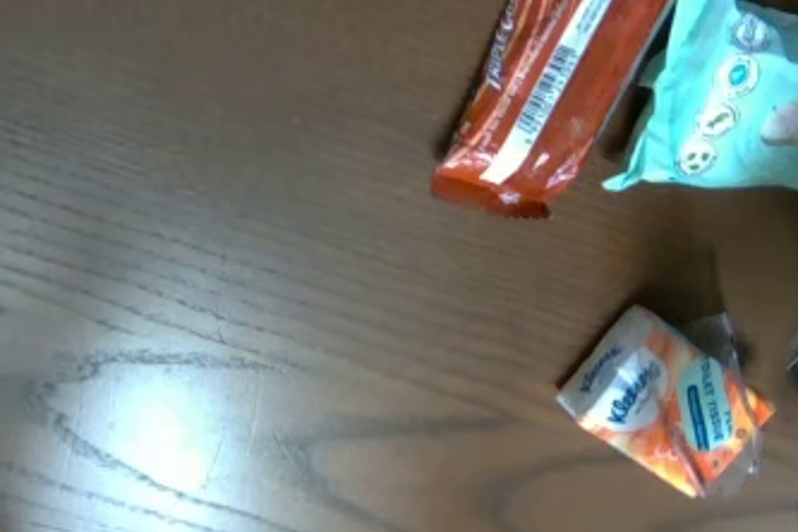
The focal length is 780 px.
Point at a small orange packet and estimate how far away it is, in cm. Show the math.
Location: (650, 391)
Endpoints: (592, 354), (753, 458)
Span in pixels = sqrt((753 - 592)**2 + (458 - 354)**2) = 192 px
Actual span ~ 8.2 cm
Distance from the camera = focal length * actual span / span in pixels = 780 * 8.2 / 192 = 33.3 cm
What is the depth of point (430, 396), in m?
0.337
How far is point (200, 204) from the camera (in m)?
0.292
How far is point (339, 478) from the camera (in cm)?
34.8
